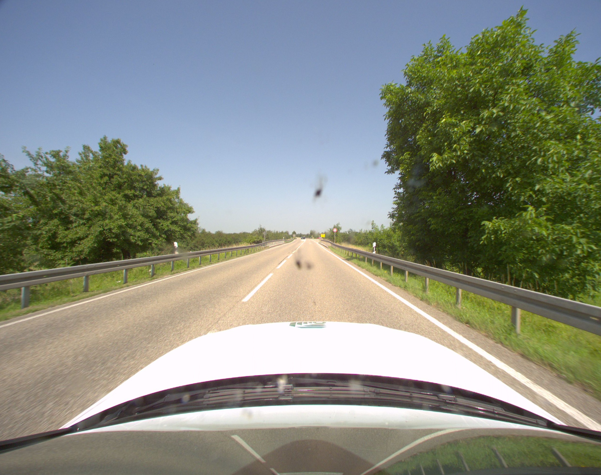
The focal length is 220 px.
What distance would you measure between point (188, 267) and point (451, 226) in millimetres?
13481

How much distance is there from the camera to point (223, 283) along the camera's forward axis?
24.4 ft

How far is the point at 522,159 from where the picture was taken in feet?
20.7

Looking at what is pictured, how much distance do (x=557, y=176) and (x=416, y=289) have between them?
19.3ft

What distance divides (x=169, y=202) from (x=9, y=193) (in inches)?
314

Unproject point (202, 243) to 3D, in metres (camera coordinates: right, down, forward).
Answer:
(-25.83, 1.86, 57.02)

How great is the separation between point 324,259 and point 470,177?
977cm

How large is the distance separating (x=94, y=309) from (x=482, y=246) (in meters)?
11.4

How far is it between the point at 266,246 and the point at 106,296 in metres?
28.3

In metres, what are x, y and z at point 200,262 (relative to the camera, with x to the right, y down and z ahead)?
(-6.88, 1.71, 14.81)

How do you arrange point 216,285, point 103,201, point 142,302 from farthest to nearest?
point 103,201
point 216,285
point 142,302

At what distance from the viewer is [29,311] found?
4645mm

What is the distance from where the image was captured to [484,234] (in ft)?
23.7

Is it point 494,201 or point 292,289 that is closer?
point 292,289

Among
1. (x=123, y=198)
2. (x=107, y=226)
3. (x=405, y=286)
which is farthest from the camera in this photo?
(x=123, y=198)

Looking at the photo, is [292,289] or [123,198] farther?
[123,198]

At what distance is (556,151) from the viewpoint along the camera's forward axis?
5700 mm

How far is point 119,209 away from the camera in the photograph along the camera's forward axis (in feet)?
37.4

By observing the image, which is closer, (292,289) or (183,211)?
(292,289)

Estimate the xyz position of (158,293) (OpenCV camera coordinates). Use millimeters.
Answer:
(-4060, 1558, 6242)

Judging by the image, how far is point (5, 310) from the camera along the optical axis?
209 inches

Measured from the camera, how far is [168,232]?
16.6 meters

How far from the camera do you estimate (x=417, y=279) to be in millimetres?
9606
